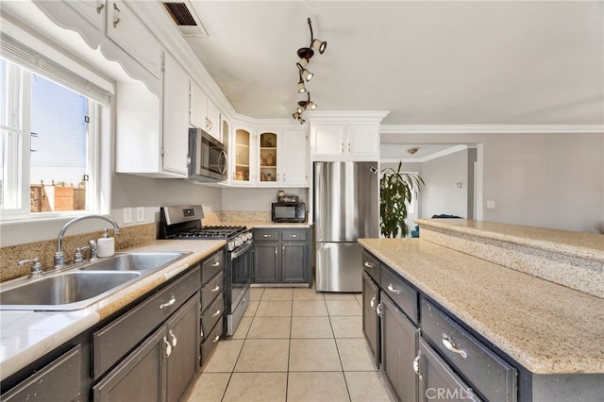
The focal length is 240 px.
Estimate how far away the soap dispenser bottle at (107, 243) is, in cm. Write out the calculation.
Opposite edges: (105, 228), (106, 257)
Real size ~ 17.4 cm
Size in pixels = sqrt((106 - 105)**2 + (257 - 228)**2) = 29 px
Distance from the camera = focal length * real size / size in pixels = 240 * 17.4 / 29 = 144.0 cm
